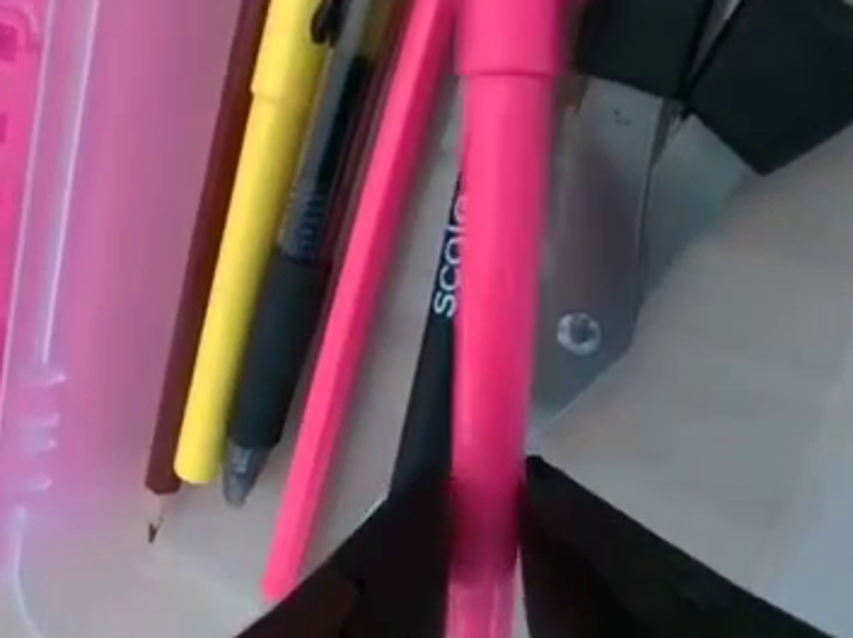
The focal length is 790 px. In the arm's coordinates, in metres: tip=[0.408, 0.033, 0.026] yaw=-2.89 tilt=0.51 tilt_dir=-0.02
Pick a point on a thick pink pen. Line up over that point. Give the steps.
Thick pink pen: at (491, 209)
Spot straight below the gripper: (481, 490)
Error right in the image: about 0.004 m
Error up in the image: about 0.039 m
Image right, in the arm's axes = (cos(yaw), sin(yaw)) = (cos(-2.89), sin(-2.89)) = (-0.969, -0.249)
Image up, in the arm's axes = (-sin(yaw), cos(yaw)) = (0.249, -0.969)
Move = error right * image right + error up * image up = 0.004 * (-0.969, -0.249) + 0.039 * (0.249, -0.969) = (0.006, -0.039) m
Target = tip + move = (0.408, 0.033) + (0.006, -0.039) = (0.414, -0.006) m
Length of the move = sqrt(0.006^2 + (-0.039)^2) = 0.039 m
Lined up before the move (within 0.02 m)? 0.039 >= 0.02, so no
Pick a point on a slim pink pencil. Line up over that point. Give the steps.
Slim pink pencil: at (380, 259)
Spot straight below the gripper: (481, 490)
Error right in the image: about -0.026 m
Error up in the image: about 0.029 m
Image right, in the arm's axes = (cos(yaw), sin(yaw)) = (cos(-2.89), sin(-2.89)) = (-0.969, -0.249)
Image up, in the arm's axes = (-sin(yaw), cos(yaw)) = (0.249, -0.969)
Move = error right * image right + error up * image up = -0.026 * (-0.969, -0.249) + 0.029 * (0.249, -0.969) = (0.032, -0.022) m
Target = tip + move = (0.408, 0.033) + (0.032, -0.022) = (0.440, 0.011) m
Length of the move = sqrt(0.032^2 + (-0.022)^2) = 0.039 m
Lined up before the move (within 0.02 m)? 0.039 >= 0.02, so no
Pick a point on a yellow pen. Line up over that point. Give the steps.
Yellow pen: at (262, 209)
Spot straight below the gripper: (481, 490)
Error right in the image: about -0.045 m
Error up in the image: about 0.037 m
Image right, in the arm's axes = (cos(yaw), sin(yaw)) = (cos(-2.89), sin(-2.89)) = (-0.969, -0.249)
Image up, in the arm's axes = (-sin(yaw), cos(yaw)) = (0.249, -0.969)
Move = error right * image right + error up * image up = -0.045 * (-0.969, -0.249) + 0.037 * (0.249, -0.969) = (0.053, -0.025) m
Target = tip + move = (0.408, 0.033) + (0.053, -0.025) = (0.461, 0.008) m
Length of the move = sqrt(0.053^2 + (-0.025)^2) = 0.059 m
Lined up before the move (within 0.02 m)? 0.059 >= 0.02, so no
